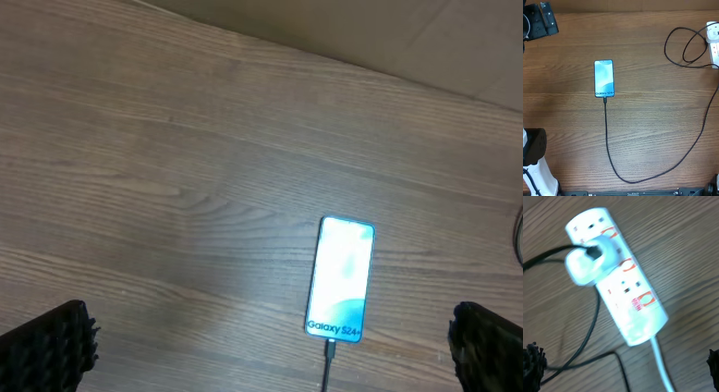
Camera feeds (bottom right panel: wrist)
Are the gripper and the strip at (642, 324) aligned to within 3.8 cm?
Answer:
no
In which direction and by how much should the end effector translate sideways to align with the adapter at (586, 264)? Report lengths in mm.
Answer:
left by 58 mm
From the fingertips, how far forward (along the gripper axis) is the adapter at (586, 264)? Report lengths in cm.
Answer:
14.9 cm
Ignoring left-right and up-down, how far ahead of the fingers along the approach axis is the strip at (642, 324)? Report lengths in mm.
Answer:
131 mm
